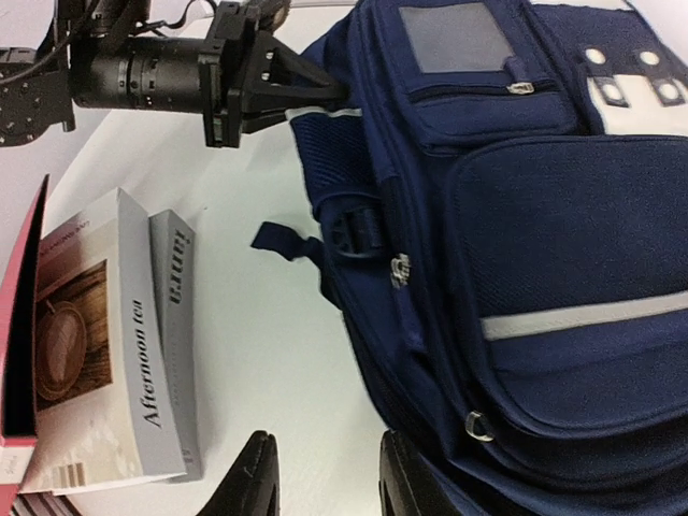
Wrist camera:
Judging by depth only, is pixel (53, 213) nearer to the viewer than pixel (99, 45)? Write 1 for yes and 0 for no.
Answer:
0
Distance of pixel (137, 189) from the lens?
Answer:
15.3 inches
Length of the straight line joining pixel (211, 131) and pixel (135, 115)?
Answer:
13.1 inches
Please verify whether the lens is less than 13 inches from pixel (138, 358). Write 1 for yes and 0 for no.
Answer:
1
